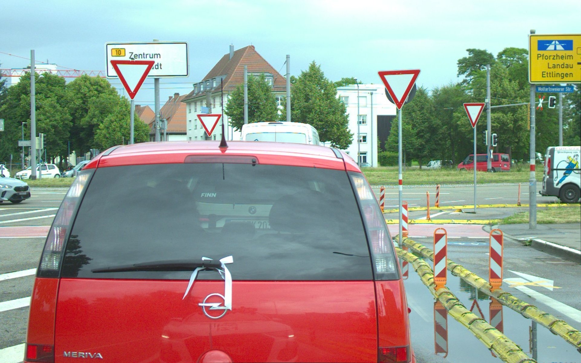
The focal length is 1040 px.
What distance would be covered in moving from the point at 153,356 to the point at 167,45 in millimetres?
19714

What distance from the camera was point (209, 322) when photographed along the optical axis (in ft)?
12.8

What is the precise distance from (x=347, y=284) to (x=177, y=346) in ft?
2.25

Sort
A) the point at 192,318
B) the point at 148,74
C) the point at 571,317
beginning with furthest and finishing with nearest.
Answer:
the point at 148,74 > the point at 571,317 > the point at 192,318

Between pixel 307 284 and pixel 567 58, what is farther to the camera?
pixel 567 58

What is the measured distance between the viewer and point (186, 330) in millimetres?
3899

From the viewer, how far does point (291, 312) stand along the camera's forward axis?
12.9 ft

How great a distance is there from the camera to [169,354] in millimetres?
3903

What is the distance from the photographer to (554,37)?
23222mm

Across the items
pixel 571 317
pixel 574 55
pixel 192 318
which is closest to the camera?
pixel 192 318

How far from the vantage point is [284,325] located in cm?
394

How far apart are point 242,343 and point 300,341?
0.23 metres

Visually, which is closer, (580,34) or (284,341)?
(284,341)

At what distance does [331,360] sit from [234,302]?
43 cm

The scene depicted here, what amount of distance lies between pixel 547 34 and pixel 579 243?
6627mm

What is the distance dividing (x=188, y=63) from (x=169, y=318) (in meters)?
19.6

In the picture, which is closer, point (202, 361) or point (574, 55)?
point (202, 361)

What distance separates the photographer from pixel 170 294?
3913mm

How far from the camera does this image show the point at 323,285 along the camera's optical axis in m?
4.13

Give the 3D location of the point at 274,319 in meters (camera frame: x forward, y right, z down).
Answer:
(3.91, -0.05, 0.53)

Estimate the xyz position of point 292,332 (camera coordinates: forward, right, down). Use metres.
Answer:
(3.89, 0.01, 0.58)

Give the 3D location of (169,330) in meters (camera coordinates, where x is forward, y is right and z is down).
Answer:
(3.91, -0.45, 0.57)

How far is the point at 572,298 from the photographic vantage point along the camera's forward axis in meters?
12.3
